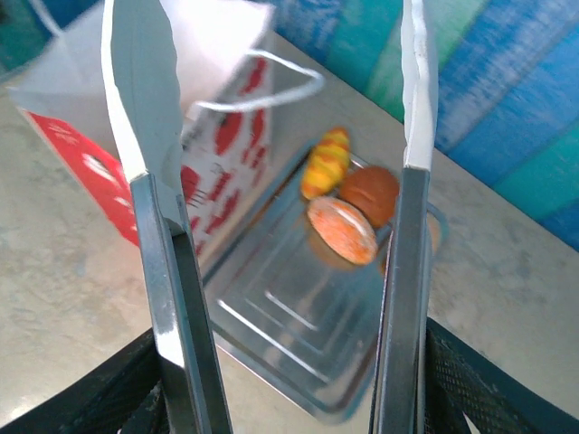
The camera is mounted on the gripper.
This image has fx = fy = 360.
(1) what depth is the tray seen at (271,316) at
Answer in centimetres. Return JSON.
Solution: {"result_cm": 46.3}
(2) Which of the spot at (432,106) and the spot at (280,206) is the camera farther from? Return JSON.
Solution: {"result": "spot at (280,206)"}
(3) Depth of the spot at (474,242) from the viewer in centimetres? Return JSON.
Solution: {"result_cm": 55.1}
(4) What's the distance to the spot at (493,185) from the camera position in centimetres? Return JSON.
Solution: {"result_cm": 61.0}
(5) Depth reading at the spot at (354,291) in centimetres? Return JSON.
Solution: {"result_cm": 49.2}
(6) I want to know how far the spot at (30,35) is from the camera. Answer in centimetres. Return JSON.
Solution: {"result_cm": 59.7}
